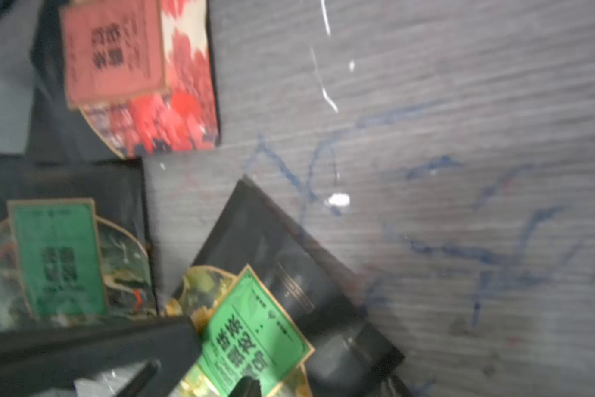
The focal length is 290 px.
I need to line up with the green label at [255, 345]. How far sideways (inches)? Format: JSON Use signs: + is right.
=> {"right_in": -1}
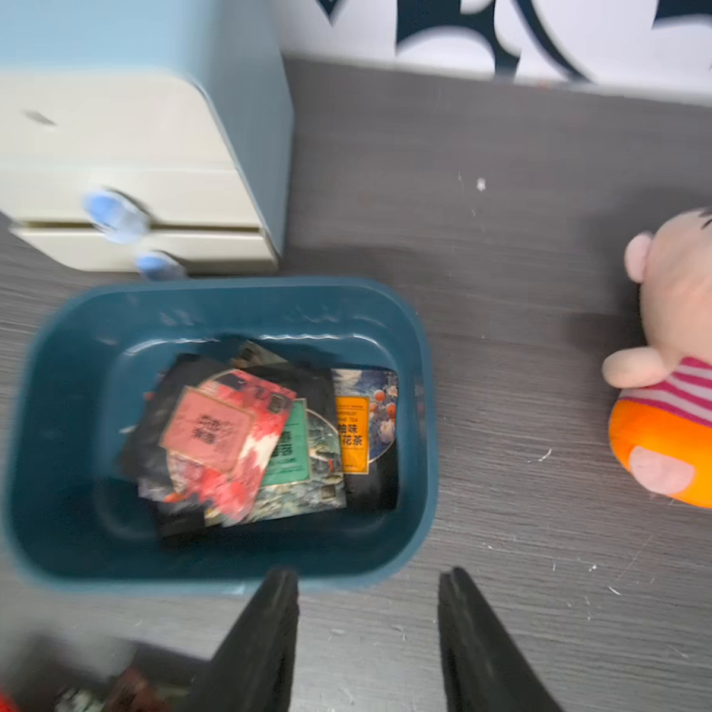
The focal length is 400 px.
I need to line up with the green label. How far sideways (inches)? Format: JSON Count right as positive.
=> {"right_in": -2}
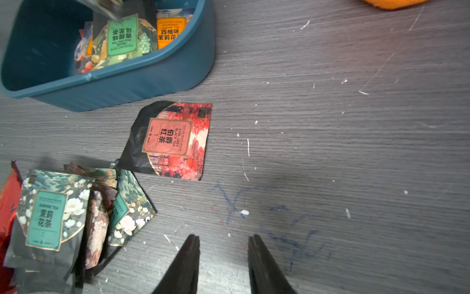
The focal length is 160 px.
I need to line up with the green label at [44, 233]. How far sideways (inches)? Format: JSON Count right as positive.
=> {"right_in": -7}
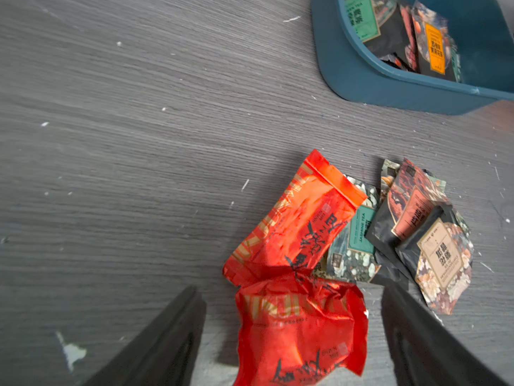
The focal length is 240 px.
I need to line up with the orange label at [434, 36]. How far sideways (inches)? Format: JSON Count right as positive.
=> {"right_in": 6}
